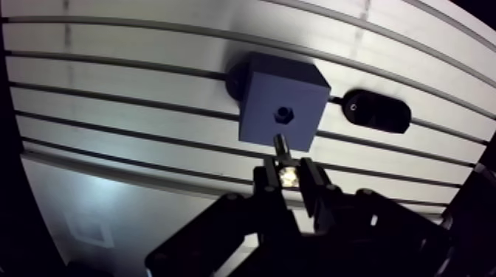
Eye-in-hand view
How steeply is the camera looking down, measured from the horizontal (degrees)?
57 deg.
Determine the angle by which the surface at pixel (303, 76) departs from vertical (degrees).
1 deg.
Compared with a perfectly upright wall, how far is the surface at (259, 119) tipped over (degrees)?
89 deg.
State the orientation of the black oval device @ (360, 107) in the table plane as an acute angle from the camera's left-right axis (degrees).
6 deg.
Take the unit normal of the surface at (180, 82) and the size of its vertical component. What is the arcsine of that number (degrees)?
90 deg.
